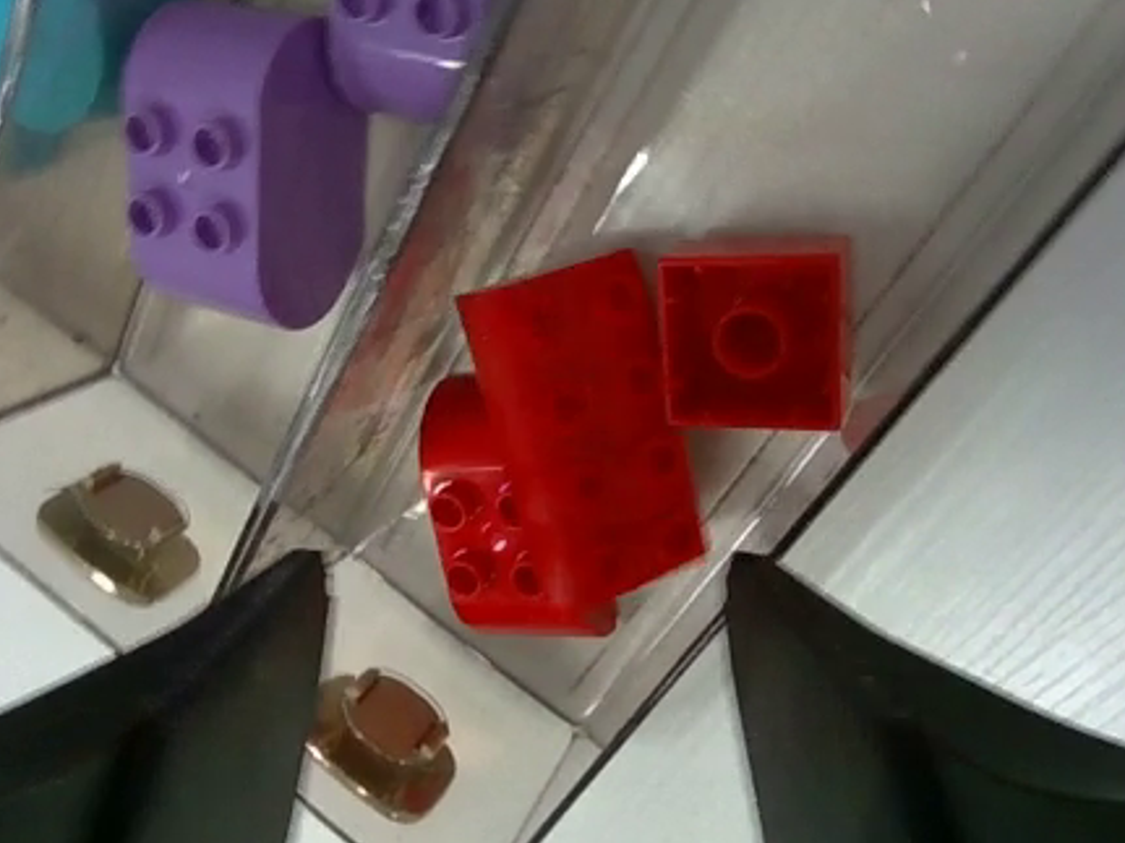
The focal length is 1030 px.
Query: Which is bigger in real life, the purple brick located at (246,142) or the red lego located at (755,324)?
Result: The purple brick.
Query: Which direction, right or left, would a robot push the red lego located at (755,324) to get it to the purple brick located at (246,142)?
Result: Left.
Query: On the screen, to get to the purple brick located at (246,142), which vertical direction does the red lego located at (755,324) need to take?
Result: Up.
